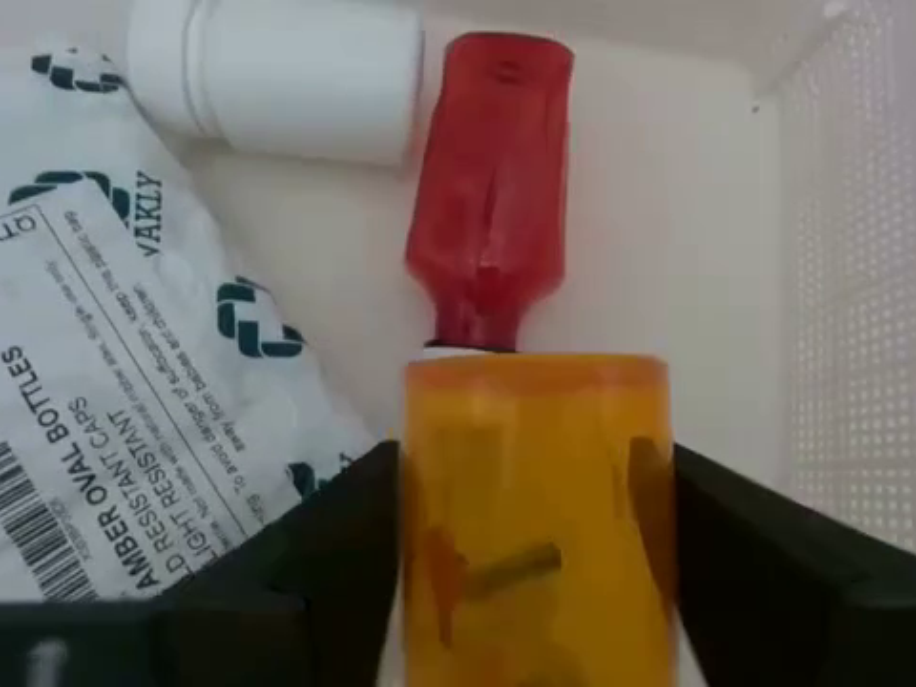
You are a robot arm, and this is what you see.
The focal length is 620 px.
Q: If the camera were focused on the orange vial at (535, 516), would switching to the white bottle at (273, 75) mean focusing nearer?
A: no
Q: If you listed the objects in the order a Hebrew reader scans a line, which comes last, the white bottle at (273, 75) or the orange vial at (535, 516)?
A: the white bottle
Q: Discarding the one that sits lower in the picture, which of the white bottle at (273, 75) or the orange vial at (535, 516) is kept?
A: the white bottle
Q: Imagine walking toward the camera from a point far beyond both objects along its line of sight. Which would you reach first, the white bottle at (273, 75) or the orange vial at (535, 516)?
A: the white bottle
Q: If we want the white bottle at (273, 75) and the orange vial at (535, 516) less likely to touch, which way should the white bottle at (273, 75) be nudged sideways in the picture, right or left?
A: left
